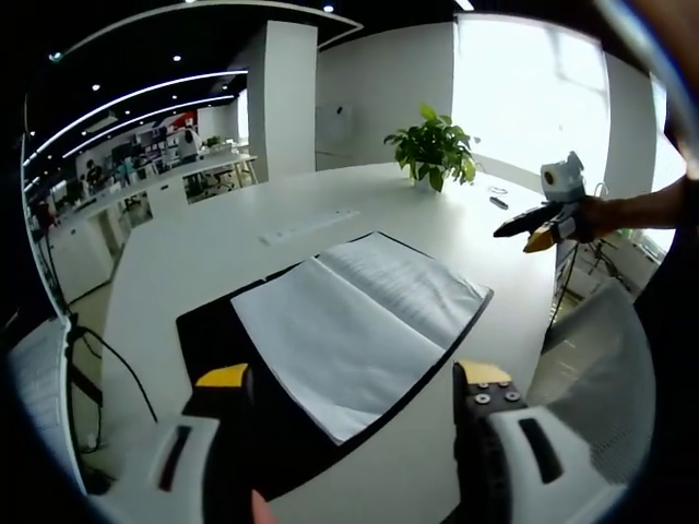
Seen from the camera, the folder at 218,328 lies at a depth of 30.2 cm.
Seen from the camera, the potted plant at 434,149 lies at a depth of 78.7 cm.
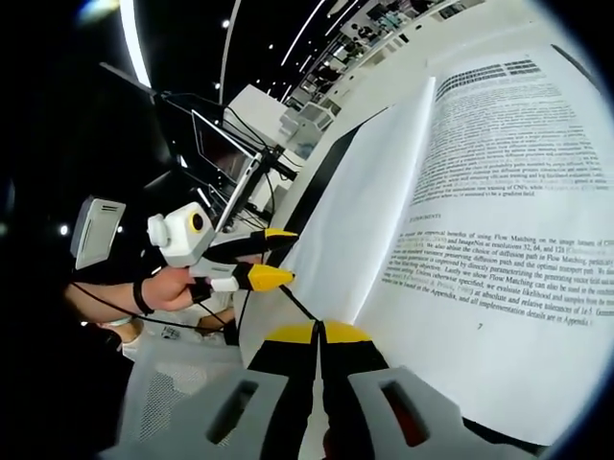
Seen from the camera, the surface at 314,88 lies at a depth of 412.8 cm.
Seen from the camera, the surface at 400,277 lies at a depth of 10.0 cm.
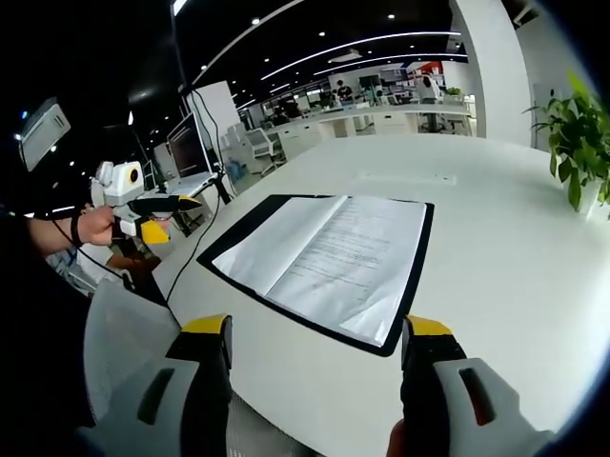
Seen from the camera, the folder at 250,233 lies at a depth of 48.0 cm.
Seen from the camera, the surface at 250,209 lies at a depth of 60.4 cm.
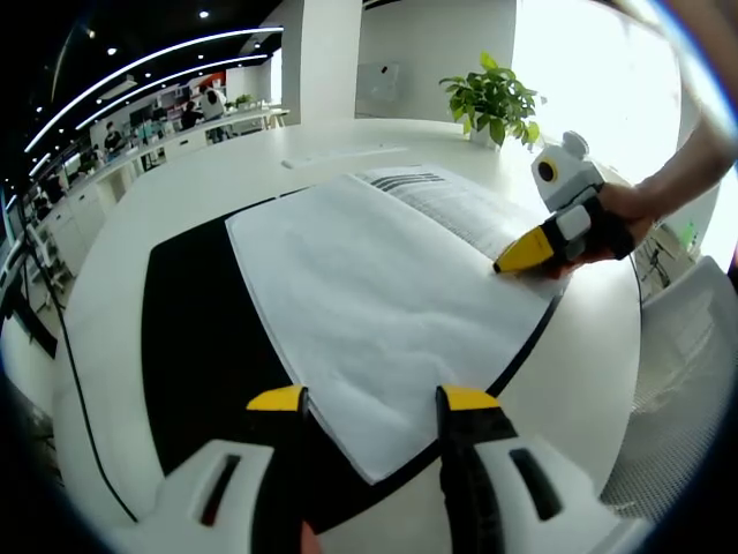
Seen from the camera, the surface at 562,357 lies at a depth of 14.1 cm.
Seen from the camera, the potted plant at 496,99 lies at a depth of 56.9 cm.
